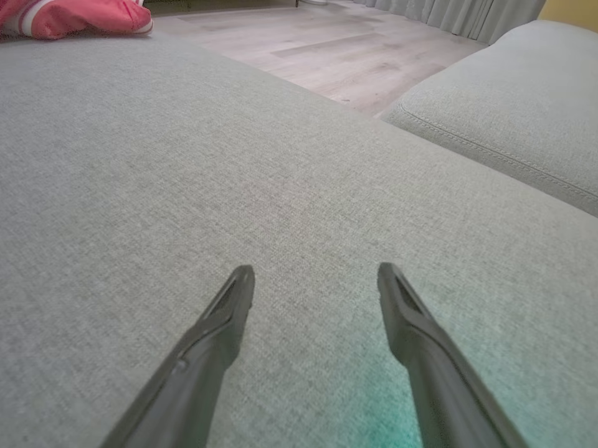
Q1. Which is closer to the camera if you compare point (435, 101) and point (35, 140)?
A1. point (35, 140)

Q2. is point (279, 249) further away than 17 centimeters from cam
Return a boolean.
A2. false

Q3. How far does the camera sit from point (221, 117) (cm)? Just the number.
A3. 22.2

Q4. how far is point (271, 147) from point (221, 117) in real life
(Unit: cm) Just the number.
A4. 5.1

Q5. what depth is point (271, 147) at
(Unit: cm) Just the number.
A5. 19.8

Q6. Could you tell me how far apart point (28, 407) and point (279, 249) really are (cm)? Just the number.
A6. 9.5

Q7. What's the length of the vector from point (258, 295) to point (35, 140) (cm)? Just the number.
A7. 16.3

